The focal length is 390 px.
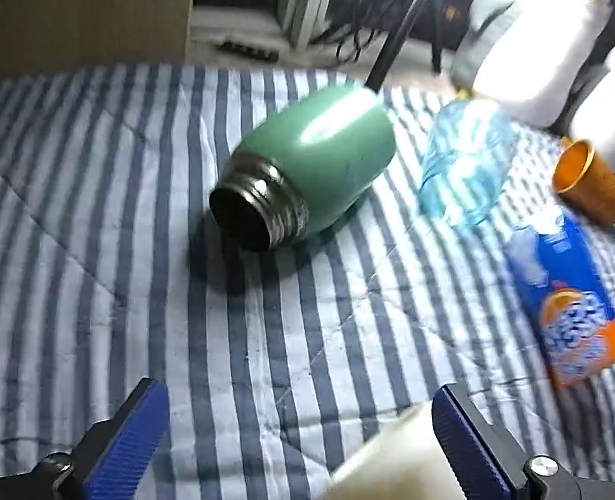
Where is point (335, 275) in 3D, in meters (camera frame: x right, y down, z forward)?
(0.017, 0.015, 0.231)

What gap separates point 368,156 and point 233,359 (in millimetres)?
134

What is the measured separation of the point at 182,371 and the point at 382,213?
0.557 feet

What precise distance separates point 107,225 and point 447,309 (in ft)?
0.72

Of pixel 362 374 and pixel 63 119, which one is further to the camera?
pixel 63 119

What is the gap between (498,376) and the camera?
0.21 m

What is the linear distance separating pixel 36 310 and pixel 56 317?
14 millimetres

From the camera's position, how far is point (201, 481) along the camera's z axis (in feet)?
0.49

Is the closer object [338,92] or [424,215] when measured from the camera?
[338,92]

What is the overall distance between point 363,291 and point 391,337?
33mm

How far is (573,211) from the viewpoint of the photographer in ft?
1.13

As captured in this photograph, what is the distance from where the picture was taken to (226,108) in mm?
301

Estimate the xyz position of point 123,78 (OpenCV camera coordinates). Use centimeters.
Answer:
(-16.5, -15.8, 29.9)

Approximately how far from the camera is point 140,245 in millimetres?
212

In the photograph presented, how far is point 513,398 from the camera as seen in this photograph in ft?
0.68

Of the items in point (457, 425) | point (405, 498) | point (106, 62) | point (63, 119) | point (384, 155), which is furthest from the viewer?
point (106, 62)

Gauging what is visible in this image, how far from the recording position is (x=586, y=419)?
0.682 feet

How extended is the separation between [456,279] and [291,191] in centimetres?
13.6

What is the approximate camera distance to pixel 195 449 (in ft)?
0.52

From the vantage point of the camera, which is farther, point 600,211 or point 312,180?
point 600,211

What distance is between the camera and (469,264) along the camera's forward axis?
262mm

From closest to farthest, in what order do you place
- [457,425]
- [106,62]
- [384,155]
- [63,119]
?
[457,425]
[384,155]
[63,119]
[106,62]

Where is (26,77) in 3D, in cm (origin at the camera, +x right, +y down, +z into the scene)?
(-27.2, -17.5, 27.8)
